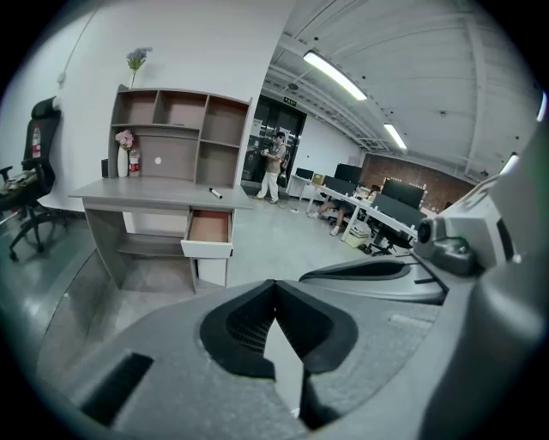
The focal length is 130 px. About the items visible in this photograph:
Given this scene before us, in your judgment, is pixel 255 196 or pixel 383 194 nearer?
pixel 383 194

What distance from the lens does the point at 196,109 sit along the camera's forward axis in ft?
2.00

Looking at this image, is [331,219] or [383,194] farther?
[331,219]

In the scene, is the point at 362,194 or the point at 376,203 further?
the point at 362,194

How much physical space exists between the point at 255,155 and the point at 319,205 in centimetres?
255.8

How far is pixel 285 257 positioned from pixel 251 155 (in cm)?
305.9

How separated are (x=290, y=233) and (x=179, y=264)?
5.027ft

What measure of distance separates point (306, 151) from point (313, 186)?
1.19 metres

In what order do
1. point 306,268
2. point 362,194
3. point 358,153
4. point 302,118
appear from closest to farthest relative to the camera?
point 306,268 < point 362,194 < point 302,118 < point 358,153

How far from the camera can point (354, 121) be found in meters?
2.89

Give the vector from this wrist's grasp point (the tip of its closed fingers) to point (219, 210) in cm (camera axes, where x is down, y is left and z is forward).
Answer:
(-9.2, 27.4, 47.4)

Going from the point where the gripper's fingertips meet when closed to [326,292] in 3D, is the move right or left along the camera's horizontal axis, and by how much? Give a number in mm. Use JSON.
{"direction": "right", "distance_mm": 25}

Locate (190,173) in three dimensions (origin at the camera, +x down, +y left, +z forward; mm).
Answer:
(-317, 597, 784)

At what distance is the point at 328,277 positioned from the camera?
0.318 ft

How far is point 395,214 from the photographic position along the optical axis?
56.32 inches

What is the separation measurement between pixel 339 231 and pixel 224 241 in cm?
262.5

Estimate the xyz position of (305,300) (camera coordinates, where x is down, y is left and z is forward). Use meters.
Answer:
(0.048, -0.018, 0.068)

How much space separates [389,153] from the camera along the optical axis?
3.82m

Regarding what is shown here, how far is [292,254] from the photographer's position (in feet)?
5.03

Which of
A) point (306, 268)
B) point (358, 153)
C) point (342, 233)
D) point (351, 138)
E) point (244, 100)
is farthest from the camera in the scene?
point (358, 153)

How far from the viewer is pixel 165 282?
76.1cm

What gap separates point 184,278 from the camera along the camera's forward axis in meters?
0.85

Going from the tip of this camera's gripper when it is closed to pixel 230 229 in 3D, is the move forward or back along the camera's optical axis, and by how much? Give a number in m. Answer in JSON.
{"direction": "forward", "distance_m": 0.468}

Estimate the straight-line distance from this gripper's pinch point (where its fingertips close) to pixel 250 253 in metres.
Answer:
1.33

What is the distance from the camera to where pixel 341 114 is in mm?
2880

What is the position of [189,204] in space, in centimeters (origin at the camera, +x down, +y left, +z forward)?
(-5.9, 35.7, 47.7)

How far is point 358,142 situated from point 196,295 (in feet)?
20.11
